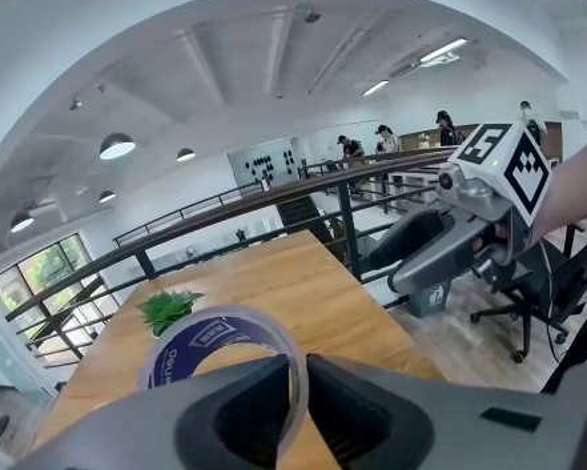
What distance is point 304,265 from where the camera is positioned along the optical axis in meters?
0.700

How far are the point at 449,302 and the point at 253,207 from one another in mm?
1508

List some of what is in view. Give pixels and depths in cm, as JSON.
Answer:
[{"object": "tape", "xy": [216, 337], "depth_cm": 12.0}]

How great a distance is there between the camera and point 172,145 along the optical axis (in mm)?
5073

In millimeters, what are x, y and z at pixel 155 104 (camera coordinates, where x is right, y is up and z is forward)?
(-3065, 3006, 3646)

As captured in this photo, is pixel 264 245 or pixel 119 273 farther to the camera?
pixel 119 273

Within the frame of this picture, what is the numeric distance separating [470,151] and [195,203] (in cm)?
638.4

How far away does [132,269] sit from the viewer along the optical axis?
5563 mm

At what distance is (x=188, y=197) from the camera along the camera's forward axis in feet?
18.381

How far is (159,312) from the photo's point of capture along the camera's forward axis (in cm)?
37.1

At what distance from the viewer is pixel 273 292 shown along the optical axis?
1.942 feet

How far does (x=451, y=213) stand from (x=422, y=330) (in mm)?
1278

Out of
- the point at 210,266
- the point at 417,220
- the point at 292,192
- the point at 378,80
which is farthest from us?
the point at 378,80

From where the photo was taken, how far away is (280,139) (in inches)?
222.99

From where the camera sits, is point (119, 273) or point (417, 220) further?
point (119, 273)

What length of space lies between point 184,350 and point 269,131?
6280 millimetres

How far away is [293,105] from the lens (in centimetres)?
542.5

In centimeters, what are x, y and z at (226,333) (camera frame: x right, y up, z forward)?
(-4.5, -6.5, 12.1)
